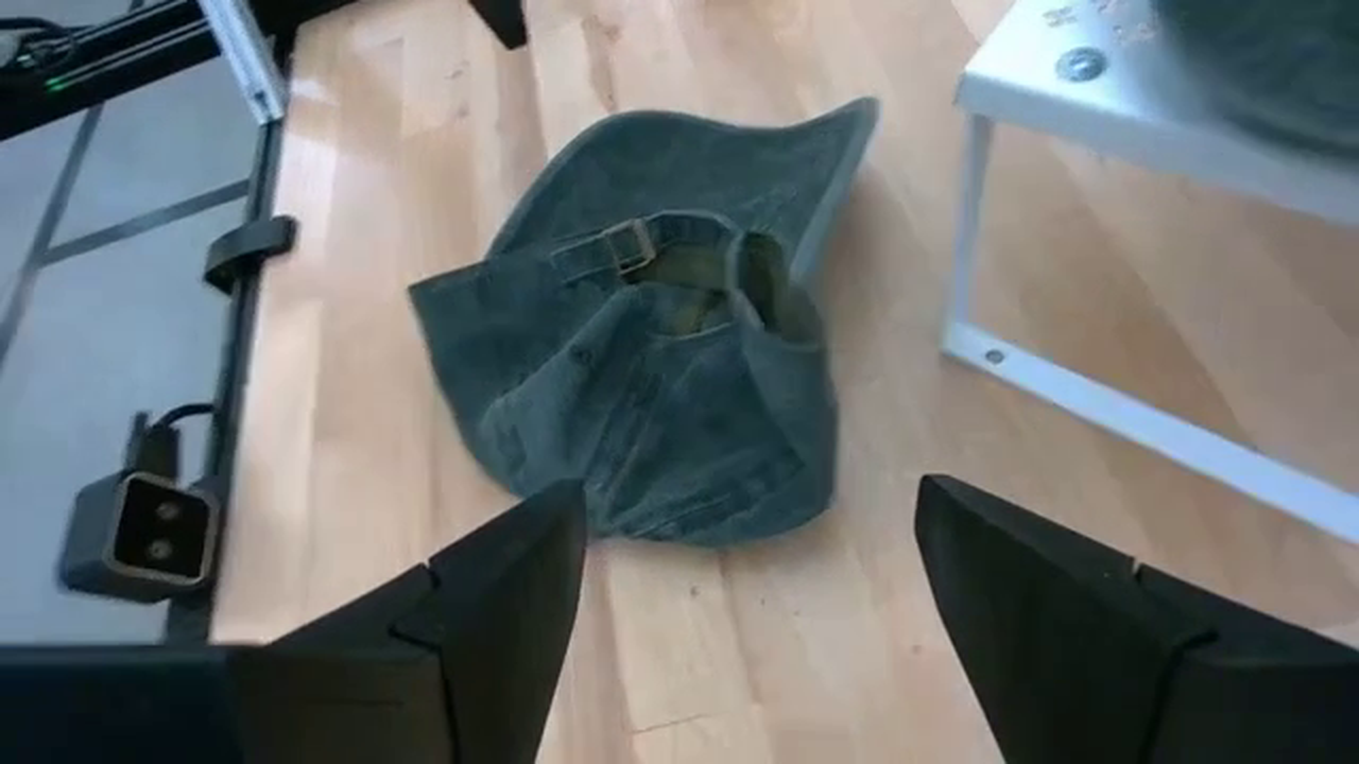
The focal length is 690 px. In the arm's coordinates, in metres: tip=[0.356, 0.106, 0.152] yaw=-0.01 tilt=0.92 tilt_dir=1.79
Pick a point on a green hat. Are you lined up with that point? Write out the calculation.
Green hat: pixel (640, 383)
Spot straight below the gripper: (839, 655)
Error right in the picture: about -0.068 m
Error up in the picture: about 0.106 m
Picture right, in the arm's axes = (cos(yaw), sin(yaw)) = (cos(-0.01), sin(-0.01)) = (1.000, -0.010)
Picture up, in the arm's axes = (-sin(yaw), cos(yaw)) = (0.010, 1.000)
Move = error right * picture right + error up * picture up = -0.068 * (1.000, -0.010) + 0.106 * (0.010, 1.000) = (-0.067, 0.107) m
Goal = tip + move = (0.356, 0.106) + (-0.067, 0.107) = (0.289, 0.213) m
Distance to move = sqrt((-0.067)^2 + 0.107^2) = 0.126 m
Lined up (within 0.02 m)? 0.126 >= 0.02, so no
